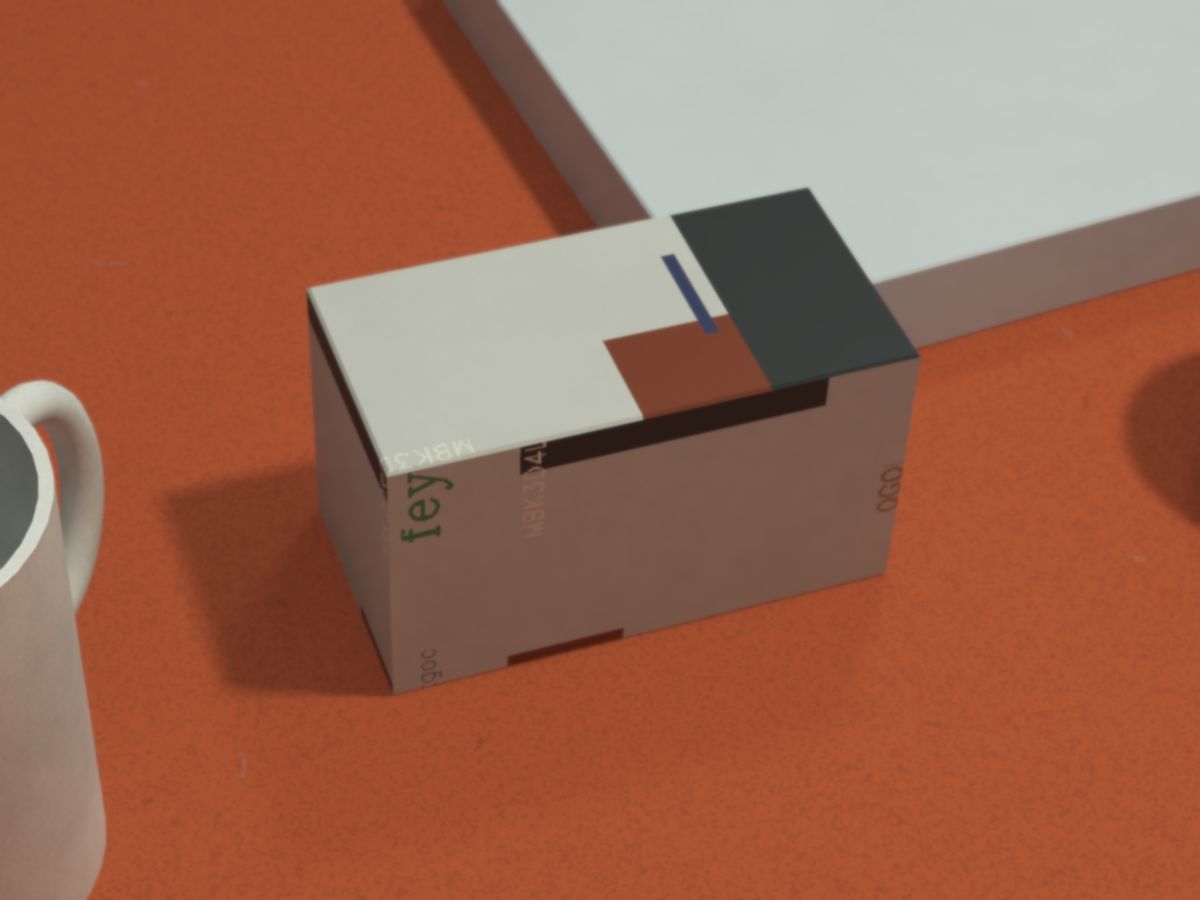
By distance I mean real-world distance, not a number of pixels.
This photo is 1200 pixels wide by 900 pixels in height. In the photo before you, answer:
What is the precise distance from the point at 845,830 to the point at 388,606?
12.0 centimetres

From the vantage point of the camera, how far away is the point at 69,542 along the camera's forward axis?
62.1 cm

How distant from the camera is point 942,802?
2.066 feet

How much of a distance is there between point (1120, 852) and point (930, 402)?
15.7 centimetres

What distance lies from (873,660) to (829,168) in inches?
6.38

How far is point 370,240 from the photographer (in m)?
0.772

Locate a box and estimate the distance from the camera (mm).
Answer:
(606,433), 610 mm

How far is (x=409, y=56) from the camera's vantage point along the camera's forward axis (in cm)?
83.8

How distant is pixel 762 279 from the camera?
0.647 metres

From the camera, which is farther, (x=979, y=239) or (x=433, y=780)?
(x=979, y=239)

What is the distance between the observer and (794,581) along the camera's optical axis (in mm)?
671

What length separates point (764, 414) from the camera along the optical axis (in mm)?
624

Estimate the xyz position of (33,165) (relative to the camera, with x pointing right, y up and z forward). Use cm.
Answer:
(-17.0, 8.5, 79.1)

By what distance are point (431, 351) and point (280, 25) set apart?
0.846ft

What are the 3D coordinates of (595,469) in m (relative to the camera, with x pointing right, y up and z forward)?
(-0.001, -0.005, 0.617)

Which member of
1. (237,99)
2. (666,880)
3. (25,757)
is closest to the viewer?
(25,757)

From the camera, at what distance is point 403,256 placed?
30.21 inches

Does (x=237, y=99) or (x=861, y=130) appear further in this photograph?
(x=237, y=99)
